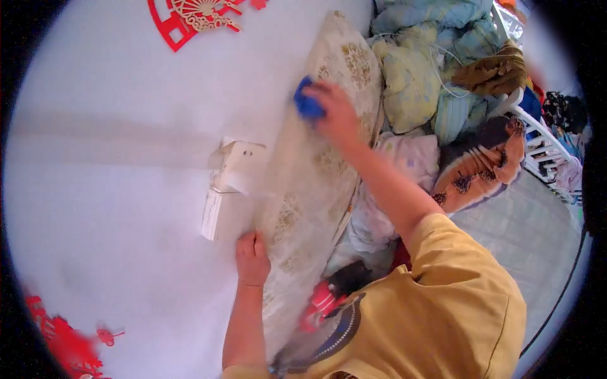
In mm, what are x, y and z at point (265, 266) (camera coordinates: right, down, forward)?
(-83, 188, 434)

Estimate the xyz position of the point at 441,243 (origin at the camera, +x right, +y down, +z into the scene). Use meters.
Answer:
(0.198, 0.078, 0.212)

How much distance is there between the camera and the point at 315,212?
549mm

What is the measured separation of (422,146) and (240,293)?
80.8 centimetres

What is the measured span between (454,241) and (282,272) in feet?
1.543

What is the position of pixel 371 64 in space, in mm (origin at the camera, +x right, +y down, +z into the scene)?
(225, -393, 498)

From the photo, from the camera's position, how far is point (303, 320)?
0.833 meters

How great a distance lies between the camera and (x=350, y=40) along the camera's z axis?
0.397m

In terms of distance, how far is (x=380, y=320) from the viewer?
0.193 metres

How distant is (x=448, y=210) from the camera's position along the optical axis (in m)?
0.518

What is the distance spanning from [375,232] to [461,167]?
0.481 m

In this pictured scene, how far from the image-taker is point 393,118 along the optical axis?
0.683 meters

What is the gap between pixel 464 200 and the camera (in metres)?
0.486

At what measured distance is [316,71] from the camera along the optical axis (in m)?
0.378

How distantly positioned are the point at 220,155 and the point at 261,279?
0.308 m

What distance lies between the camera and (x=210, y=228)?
301 millimetres
